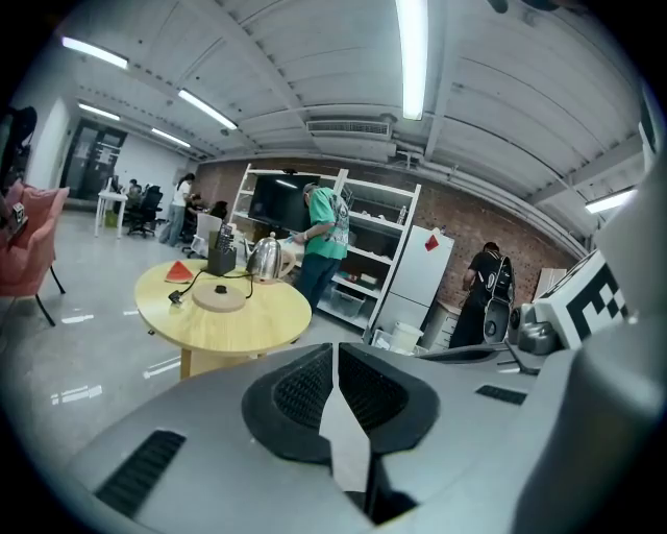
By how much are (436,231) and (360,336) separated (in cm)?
159.8

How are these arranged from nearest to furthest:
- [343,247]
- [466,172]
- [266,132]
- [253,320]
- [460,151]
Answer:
[253,320] < [343,247] < [460,151] < [466,172] < [266,132]

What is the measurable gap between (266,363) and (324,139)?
2.95 metres

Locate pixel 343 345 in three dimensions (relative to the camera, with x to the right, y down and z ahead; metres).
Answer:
(0.007, 0.056, 0.102)

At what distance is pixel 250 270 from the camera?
0.63 m

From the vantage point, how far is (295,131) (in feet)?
8.28

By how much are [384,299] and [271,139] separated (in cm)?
410.0

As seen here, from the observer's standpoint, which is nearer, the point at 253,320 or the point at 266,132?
the point at 253,320

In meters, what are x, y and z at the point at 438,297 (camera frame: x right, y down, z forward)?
(1.612, 0.496, 2.146)

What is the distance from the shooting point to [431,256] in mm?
1649

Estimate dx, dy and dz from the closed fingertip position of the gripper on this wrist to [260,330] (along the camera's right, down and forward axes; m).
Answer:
(-0.193, 0.109, 0.248)

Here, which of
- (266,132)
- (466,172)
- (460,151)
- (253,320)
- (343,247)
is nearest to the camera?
(253,320)

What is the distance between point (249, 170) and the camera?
250.0 cm

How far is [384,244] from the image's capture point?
7.687 ft

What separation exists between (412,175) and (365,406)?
9.781ft

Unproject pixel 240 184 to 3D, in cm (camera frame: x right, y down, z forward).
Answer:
(-237.3, -207.3, 337.8)

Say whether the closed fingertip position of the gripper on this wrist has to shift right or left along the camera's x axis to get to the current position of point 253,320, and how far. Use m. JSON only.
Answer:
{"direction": "left", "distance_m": 0.224}

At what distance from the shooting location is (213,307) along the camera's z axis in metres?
0.34

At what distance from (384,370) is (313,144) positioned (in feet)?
12.68

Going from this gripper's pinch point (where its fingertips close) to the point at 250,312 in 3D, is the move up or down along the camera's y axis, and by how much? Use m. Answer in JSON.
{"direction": "down", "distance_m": 0.082}

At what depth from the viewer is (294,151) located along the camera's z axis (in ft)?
9.23

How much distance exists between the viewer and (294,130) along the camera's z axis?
2.49 m

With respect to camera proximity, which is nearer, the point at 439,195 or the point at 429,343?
the point at 429,343

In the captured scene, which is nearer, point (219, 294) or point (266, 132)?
point (219, 294)

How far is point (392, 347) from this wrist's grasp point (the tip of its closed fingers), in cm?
177.0

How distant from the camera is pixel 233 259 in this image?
0.65 meters

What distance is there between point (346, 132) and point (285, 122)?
138.5cm
